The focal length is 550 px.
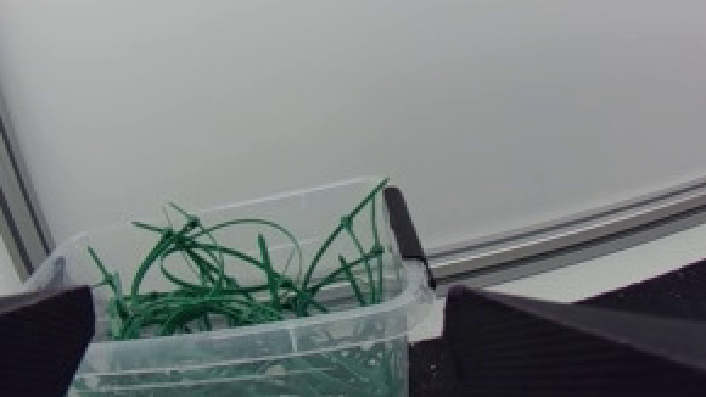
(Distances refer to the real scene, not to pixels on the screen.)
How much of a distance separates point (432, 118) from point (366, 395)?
32.2cm

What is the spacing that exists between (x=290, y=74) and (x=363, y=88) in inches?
2.86

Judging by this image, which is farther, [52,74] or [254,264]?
[52,74]

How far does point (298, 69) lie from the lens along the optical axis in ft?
1.708

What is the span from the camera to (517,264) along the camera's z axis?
0.573 meters

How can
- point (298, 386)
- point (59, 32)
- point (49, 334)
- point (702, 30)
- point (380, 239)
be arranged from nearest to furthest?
point (49, 334) → point (298, 386) → point (380, 239) → point (59, 32) → point (702, 30)

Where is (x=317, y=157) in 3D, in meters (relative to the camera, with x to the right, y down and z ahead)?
(-0.035, -0.042, 0.556)

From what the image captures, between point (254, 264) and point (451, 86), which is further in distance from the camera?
point (451, 86)

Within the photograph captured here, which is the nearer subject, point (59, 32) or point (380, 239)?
point (380, 239)

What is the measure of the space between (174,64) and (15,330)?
1.578ft

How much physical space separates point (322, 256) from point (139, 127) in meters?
0.242

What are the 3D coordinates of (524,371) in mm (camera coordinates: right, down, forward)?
(28, 27, 82)

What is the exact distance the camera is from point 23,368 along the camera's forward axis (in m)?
0.072

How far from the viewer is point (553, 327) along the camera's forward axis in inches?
2.96

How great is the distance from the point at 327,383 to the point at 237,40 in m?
0.345

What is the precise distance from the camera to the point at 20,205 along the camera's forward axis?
51.6 centimetres

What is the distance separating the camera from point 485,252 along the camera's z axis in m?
0.570

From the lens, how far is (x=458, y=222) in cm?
59.4

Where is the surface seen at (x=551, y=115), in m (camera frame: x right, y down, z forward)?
(0.213, -0.083, 0.556)

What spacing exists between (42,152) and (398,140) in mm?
383

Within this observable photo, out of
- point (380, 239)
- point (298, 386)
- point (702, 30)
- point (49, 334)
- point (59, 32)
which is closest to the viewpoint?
point (49, 334)

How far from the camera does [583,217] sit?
0.587 m

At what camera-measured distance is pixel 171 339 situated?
10.49 inches
